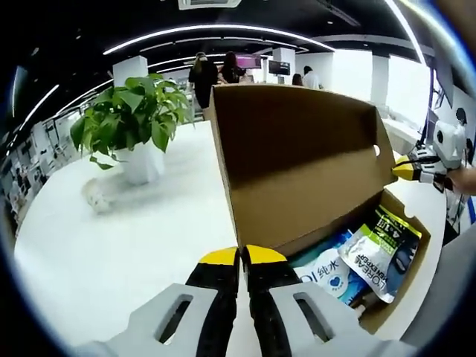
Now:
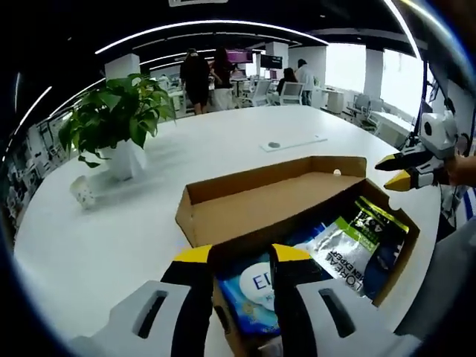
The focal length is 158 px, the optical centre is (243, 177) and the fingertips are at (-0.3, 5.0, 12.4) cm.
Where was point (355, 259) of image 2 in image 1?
[379, 262]
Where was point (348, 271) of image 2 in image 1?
[374, 272]
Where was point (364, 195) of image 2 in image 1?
[382, 204]
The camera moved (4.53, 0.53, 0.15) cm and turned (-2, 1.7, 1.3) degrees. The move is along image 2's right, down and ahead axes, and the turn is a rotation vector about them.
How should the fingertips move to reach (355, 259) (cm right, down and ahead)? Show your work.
Match in image 1: (379, 262)
Lens distortion: too large to triangulate
Depth ≈ 13.4 cm
Right of the camera ≈ 13.6 cm
Down from the camera ≈ 10.0 cm
Offset = (right, down, depth) − fingertips = (13.6, 10.0, 13.4) − (-0.3, 5.0, 12.4) = (13.9, 5.0, 1.0) cm
Between the fingers? no
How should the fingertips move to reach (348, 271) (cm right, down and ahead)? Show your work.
Match in image 1: (374, 272)
Lens distortion: too large to triangulate
Depth ≈ 12.5 cm
Right of the camera ≈ 12.1 cm
Down from the camera ≈ 10.8 cm
Offset = (right, down, depth) − fingertips = (12.1, 10.8, 12.5) − (-0.3, 5.0, 12.4) = (12.4, 5.8, 0.1) cm
Between the fingers? no
